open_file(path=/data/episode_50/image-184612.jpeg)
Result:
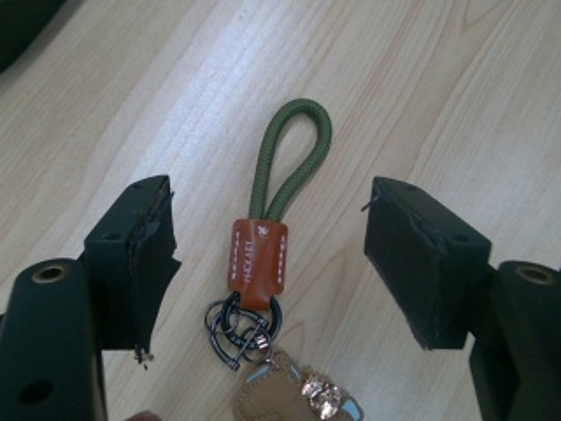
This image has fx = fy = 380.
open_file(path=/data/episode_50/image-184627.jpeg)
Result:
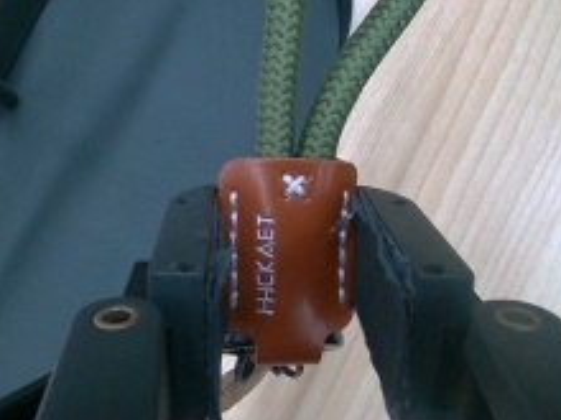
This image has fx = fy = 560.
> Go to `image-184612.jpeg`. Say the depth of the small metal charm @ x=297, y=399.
Approx. 17.0 centimetres
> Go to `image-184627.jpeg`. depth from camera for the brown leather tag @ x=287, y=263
Approx. 9.5 centimetres
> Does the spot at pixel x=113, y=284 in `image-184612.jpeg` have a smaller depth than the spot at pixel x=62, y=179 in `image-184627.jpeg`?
Yes
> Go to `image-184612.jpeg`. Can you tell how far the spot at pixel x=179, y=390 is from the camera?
Approx. 16.8 centimetres
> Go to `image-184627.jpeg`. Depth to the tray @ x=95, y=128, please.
Approx. 27.3 centimetres
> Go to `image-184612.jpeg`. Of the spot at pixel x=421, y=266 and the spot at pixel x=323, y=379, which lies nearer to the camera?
The spot at pixel x=421, y=266
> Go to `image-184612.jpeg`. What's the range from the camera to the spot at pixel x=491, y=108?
Approx. 21.1 centimetres
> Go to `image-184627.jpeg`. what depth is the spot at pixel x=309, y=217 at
Approx. 9.5 centimetres
